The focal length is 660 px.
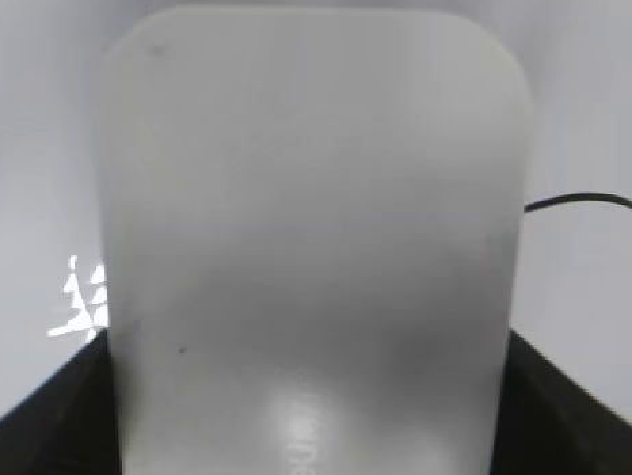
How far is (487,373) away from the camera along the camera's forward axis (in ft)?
0.346

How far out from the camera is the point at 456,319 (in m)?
0.106

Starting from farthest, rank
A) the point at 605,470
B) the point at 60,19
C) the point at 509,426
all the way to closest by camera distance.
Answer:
the point at 60,19
the point at 509,426
the point at 605,470

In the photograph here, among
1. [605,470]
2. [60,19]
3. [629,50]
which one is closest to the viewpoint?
[605,470]

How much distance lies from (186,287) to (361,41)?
0.147 feet

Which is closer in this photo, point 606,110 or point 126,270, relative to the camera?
point 126,270

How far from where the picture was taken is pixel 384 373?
10.7 cm

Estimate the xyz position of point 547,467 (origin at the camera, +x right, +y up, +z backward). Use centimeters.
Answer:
(3.0, -3.0, -8.8)

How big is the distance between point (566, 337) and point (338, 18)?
0.167 m

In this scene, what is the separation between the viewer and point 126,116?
3.78 inches

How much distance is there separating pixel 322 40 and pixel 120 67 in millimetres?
29

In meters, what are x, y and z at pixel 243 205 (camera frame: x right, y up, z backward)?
(-0.011, 0.005, -0.099)

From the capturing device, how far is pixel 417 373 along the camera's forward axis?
0.107m

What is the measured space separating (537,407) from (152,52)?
73mm

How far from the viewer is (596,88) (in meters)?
0.203

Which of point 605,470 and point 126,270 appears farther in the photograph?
point 126,270

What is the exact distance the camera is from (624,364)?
232 millimetres

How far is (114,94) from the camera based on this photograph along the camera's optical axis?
9.5 cm

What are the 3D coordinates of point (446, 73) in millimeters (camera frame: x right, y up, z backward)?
(19, 24, -99)

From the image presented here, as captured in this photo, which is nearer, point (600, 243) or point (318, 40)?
point (318, 40)

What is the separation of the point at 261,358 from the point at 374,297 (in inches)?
0.81

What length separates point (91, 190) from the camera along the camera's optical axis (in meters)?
0.187

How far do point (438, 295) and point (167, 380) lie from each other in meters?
0.045
